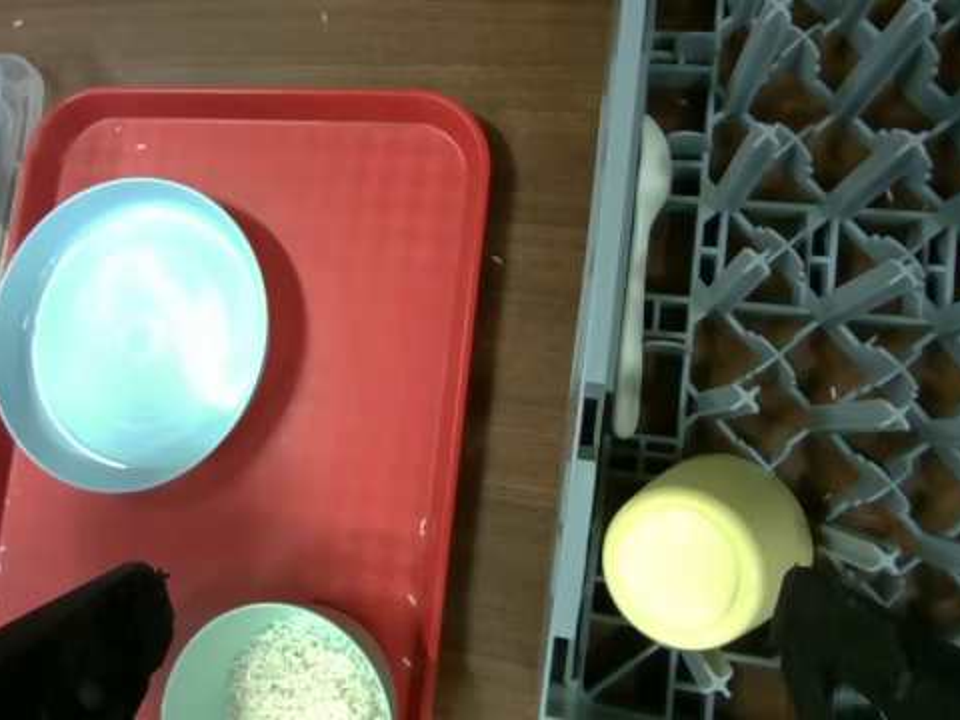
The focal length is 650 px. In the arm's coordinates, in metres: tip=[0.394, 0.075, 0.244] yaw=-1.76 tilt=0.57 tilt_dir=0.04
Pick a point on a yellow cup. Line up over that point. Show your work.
Yellow cup: at (707, 539)
Spot straight below the gripper: (538, 486)
Gap right in the image ≈ 0.063 m
Gap up in the image ≈ -0.011 m
Image right, in the arm's axes = (cos(yaw), sin(yaw)) = (cos(-1.76), sin(-1.76)) = (-0.188, -0.982)
Image up, in the arm's axes = (-sin(yaw), cos(yaw)) = (0.982, -0.188)
Move = gap right × image right + gap up × image up = 0.063 × (-0.188, -0.982) + (-0.011) × (0.982, -0.188) = (-0.023, -0.060) m
Goal = tip + move = (0.394, 0.075) + (-0.023, -0.060) = (0.371, 0.015) m
Distance to move = √((-0.023)² + (-0.060)²) = 0.064 m
Lined up already (within 0.02 m)? 0.064 ≥ 0.02, so no
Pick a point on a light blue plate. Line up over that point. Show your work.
Light blue plate: at (129, 323)
Spot straight below the gripper: (538, 486)
Gap right in the image ≈ -0.245 m
Gap up in the image ≈ 0.094 m
Image right, in the arm's axes = (cos(yaw), sin(yaw)) = (cos(-1.76), sin(-1.76)) = (-0.188, -0.982)
Image up, in the arm's axes = (-sin(yaw), cos(yaw)) = (0.982, -0.188)
Move = gap right × image right + gap up × image up = -0.245 × (-0.188, -0.982) + 0.094 × (0.982, -0.188) = (0.138, 0.223) m
Goal = tip + move = (0.394, 0.075) + (0.138, 0.223) = (0.532, 0.298) m
Distance to move = √(0.138² + 0.223²) = 0.262 m
Lined up already (within 0.02 m)? 0.262 ≥ 0.02, so no
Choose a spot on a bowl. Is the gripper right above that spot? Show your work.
Bowl: at (209, 641)
Spot straight below the gripper: (538, 486)
Gap right in the image ≈ -0.161 m
Gap up in the image ≈ -0.075 m
Image right, in the arm's axes = (cos(yaw), sin(yaw)) = (cos(-1.76), sin(-1.76)) = (-0.188, -0.982)
Image up, in the arm's axes = (-sin(yaw), cos(yaw)) = (0.982, -0.188)
Move = gap right × image right + gap up × image up = -0.161 × (-0.188, -0.982) + (-0.075) × (0.982, -0.188) = (-0.043, 0.172) m
Goal = tip + move = (0.394, 0.075) + (-0.043, 0.172) = (0.351, 0.247) m
Distance to move = √((-0.043)² + 0.172²) = 0.177 m
Lined up (within 0.02 m)? 0.177 ≥ 0.02, so no
